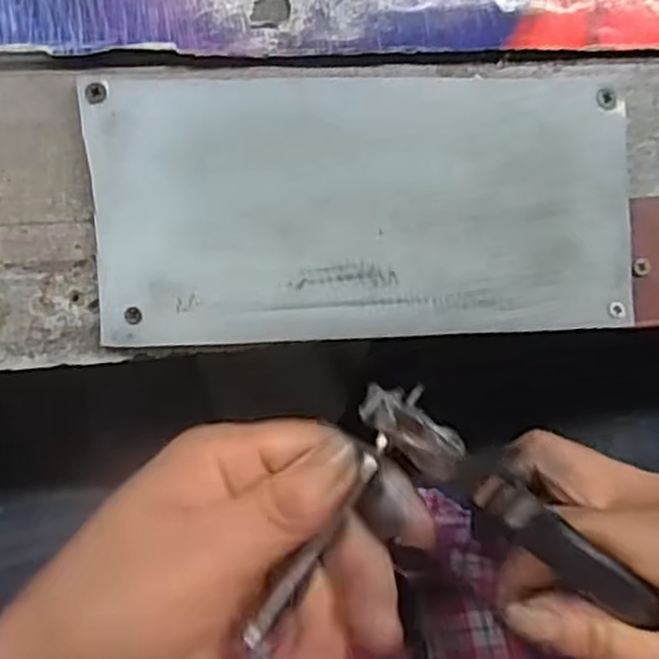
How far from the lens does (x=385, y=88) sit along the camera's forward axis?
0.278 metres

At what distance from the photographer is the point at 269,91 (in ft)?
0.867

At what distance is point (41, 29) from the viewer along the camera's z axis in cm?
24.8

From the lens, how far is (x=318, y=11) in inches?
10.81

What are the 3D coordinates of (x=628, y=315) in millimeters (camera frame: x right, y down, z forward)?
(110, -7, 306)

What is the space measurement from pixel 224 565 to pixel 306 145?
142 mm

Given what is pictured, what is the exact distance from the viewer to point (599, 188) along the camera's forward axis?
11.84 inches

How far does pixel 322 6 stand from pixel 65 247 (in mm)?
128

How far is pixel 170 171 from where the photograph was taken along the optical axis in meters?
0.257

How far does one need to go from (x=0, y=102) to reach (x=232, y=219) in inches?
3.56

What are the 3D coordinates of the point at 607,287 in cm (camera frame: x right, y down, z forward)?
(10.2, -1.8, 30.5)

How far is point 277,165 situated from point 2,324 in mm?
111

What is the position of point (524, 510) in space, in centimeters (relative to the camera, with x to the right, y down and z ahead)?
(5.8, 5.5, 25.4)

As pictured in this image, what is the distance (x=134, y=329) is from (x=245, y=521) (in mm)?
77

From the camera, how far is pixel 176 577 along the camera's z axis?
0.218 meters

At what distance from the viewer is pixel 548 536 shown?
0.859ft

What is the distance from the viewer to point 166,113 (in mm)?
256
